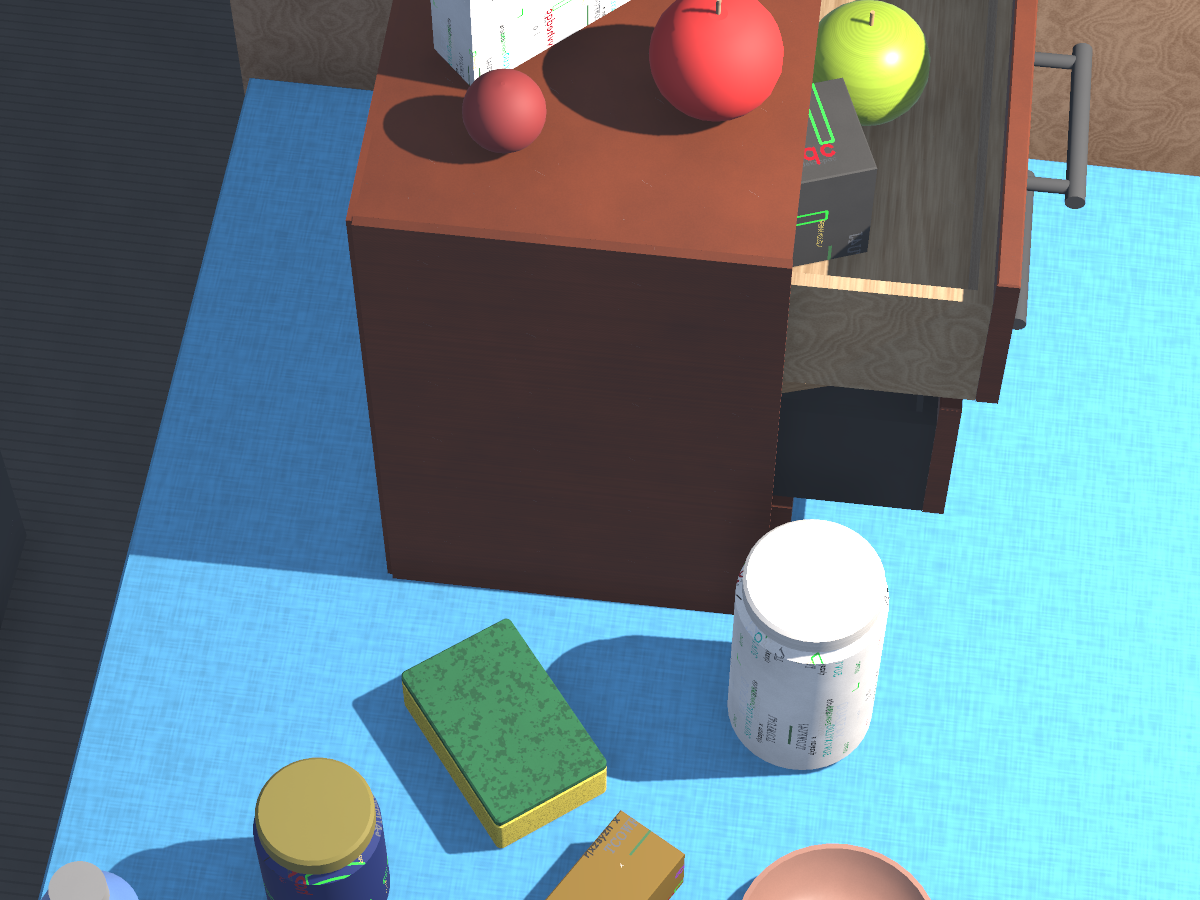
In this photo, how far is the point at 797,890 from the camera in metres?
1.680

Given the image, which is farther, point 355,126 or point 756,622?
point 355,126

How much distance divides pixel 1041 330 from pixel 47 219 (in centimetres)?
119.7

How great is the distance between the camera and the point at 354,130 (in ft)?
6.523

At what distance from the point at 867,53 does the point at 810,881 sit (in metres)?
0.461

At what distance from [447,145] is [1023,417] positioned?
0.492 metres

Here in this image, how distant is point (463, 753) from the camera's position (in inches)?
66.77

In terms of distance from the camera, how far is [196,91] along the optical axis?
2.868 metres

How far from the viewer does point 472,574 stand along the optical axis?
178.5 cm

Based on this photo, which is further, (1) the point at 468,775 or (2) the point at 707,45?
(1) the point at 468,775

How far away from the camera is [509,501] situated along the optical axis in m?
1.710

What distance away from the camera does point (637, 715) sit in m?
1.750

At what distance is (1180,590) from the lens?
5.889ft

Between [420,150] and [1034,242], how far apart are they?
0.549m

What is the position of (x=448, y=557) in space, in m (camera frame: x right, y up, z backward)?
(-0.090, -0.064, -1.772)

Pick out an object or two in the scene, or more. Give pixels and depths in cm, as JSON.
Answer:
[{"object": "sponge", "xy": [504, 732], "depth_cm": 170.3}, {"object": "jar", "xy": [320, 834], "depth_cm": 159.8}]

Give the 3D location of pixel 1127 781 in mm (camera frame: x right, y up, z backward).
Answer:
(304, -191, -1726)

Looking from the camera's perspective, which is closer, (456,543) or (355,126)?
(456,543)
